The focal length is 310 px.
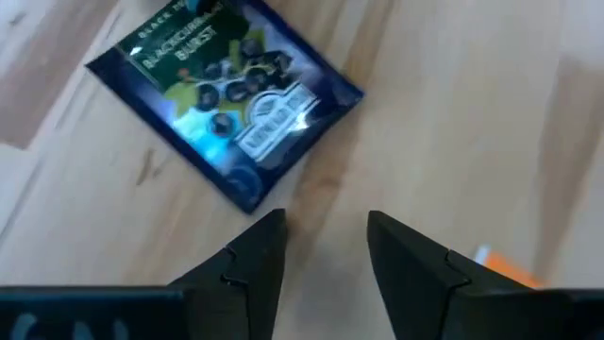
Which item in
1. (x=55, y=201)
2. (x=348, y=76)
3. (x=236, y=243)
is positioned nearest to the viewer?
(x=236, y=243)

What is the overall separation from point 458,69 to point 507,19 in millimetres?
38

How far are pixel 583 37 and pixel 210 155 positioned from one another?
17.8 centimetres

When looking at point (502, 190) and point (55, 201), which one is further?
point (502, 190)

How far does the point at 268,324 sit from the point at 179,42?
3.80 inches

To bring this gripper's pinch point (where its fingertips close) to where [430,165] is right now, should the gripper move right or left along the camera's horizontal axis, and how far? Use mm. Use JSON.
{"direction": "right", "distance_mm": 40}

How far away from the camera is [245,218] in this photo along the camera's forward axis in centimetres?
10.6

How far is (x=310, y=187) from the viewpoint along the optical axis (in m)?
0.112

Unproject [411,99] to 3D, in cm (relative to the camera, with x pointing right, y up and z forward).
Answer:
(4.4, 3.0, 12.4)

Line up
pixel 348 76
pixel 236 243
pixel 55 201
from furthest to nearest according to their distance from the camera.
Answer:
pixel 348 76
pixel 55 201
pixel 236 243

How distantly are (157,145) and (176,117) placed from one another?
1.2cm

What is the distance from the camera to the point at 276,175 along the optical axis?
0.106m

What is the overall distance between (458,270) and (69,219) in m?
0.113

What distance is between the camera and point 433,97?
0.125 meters

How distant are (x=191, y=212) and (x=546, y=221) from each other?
0.468ft

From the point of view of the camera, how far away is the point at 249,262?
66mm

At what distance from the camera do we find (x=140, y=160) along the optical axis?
0.337ft

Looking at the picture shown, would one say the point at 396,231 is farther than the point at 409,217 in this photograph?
No

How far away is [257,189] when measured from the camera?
104 mm

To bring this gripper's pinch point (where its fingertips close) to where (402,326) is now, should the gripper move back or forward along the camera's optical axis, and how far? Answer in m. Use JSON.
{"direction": "back", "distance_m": 0.030}

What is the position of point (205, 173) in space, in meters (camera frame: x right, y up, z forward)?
(-0.033, 0.000, 0.103)

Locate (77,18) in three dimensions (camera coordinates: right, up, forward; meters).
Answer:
(-0.079, 0.054, 0.105)

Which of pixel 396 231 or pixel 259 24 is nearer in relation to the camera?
pixel 396 231

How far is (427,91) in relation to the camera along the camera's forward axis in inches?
4.94

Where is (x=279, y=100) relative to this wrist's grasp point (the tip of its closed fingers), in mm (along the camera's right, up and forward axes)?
(-19, 45, 0)

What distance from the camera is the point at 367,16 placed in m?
0.125

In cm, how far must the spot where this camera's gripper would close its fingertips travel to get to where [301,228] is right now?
1.1
